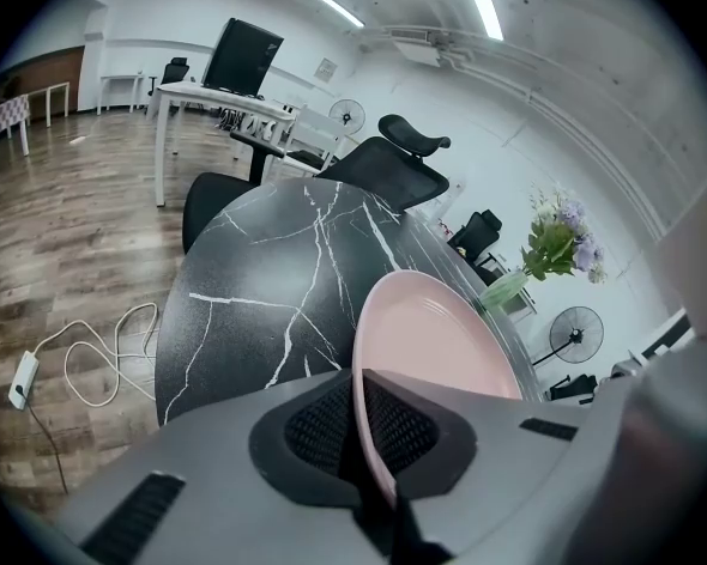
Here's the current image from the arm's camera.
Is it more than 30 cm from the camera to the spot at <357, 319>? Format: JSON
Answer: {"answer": false}
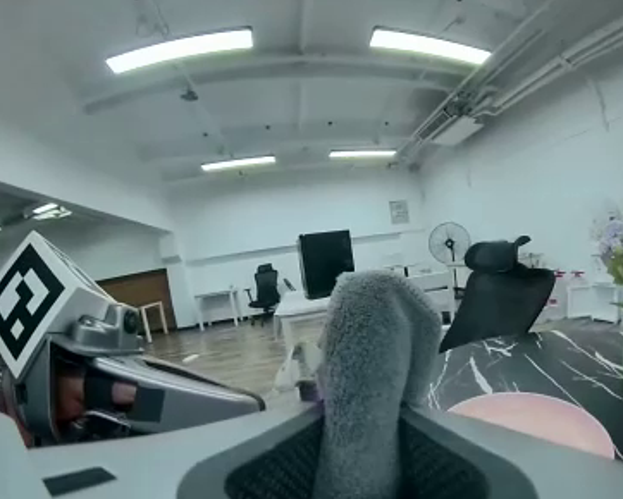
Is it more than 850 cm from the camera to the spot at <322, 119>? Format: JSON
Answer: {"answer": false}
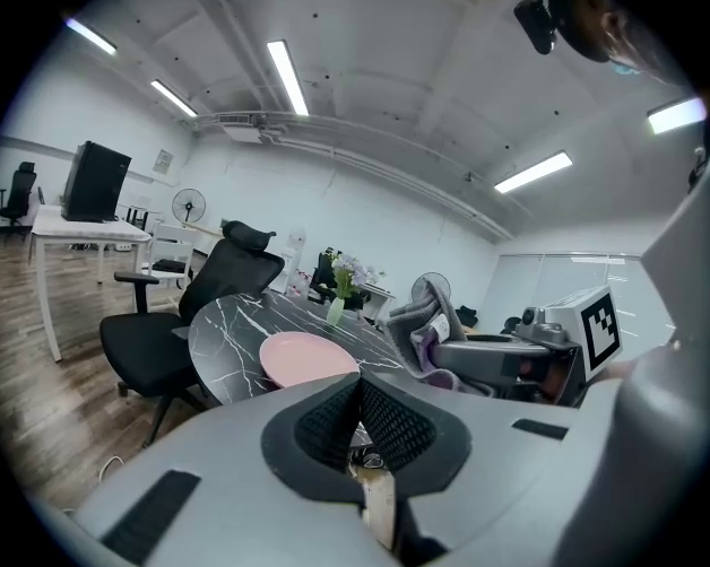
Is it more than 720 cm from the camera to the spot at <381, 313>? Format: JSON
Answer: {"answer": false}
